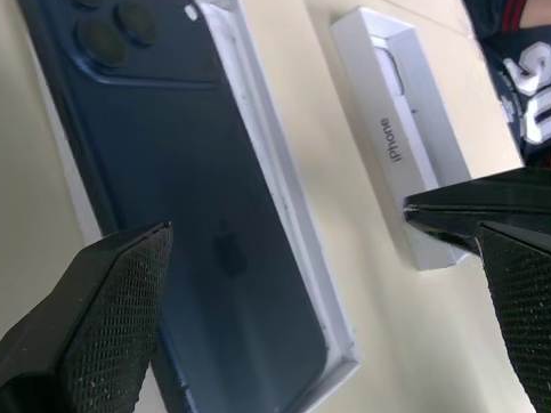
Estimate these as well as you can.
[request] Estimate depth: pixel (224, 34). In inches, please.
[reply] 8.6 inches
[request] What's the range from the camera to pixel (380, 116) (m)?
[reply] 0.305 metres
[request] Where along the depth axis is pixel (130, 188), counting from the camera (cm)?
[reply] 13.0 centimetres
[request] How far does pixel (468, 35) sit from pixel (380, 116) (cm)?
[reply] 44.7 centimetres
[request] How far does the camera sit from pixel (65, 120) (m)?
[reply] 0.127 metres
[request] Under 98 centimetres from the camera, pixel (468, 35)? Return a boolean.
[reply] true
